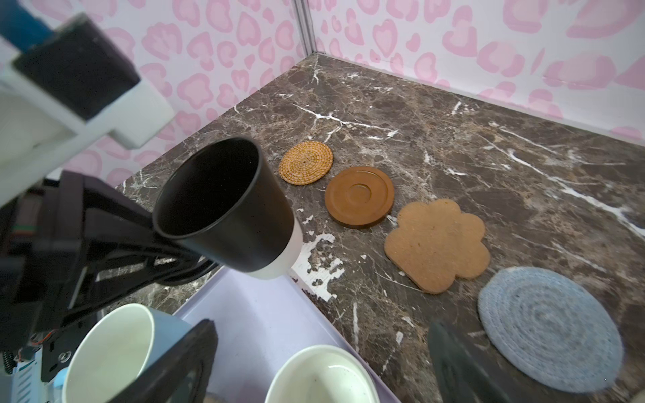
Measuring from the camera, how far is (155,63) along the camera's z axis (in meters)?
0.537

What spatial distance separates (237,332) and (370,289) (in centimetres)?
17.7

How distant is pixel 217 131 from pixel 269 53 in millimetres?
300

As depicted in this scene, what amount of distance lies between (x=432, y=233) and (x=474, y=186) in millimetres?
102

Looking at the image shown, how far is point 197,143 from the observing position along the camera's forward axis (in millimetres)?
568

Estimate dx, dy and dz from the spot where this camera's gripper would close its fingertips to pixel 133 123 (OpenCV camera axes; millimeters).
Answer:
(-88, -85, 14)

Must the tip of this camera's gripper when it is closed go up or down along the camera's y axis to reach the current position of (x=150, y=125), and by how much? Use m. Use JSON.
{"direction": "up", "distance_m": 0.086}

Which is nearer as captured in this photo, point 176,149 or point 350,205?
point 350,205

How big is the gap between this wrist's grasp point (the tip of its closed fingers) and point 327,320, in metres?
0.185

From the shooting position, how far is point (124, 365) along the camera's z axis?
23.4 cm

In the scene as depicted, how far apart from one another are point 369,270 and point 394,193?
0.115m

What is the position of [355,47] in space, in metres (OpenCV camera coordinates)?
(0.098, -0.395, 0.623)

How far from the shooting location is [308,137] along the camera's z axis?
48.1 cm

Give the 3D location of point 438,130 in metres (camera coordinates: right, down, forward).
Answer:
(0.214, -0.120, 0.408)

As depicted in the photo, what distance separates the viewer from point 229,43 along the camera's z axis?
2.019ft

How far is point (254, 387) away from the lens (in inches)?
9.93

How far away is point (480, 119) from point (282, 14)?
0.606 m

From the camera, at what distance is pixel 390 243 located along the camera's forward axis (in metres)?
0.305

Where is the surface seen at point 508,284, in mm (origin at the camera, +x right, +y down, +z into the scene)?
(206, 86, 248)

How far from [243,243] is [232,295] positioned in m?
0.197

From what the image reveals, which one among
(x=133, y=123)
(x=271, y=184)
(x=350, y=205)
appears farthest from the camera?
(x=350, y=205)

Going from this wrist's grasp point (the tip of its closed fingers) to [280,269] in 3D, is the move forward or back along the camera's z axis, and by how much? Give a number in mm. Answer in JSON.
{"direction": "forward", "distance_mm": 120}

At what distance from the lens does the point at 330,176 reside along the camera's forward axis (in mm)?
406

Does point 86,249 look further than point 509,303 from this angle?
No

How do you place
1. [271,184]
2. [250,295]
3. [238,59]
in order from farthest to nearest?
[238,59] → [250,295] → [271,184]

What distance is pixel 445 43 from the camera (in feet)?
1.478
